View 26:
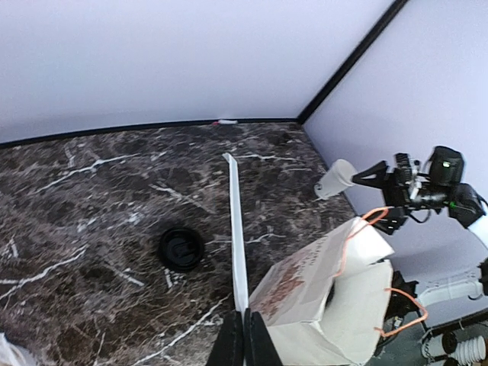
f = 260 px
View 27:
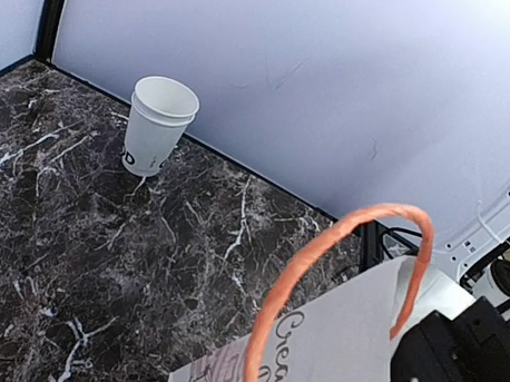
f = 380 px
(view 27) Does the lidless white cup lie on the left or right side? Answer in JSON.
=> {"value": "left"}
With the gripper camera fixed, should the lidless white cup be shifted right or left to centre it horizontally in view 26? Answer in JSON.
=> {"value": "left"}
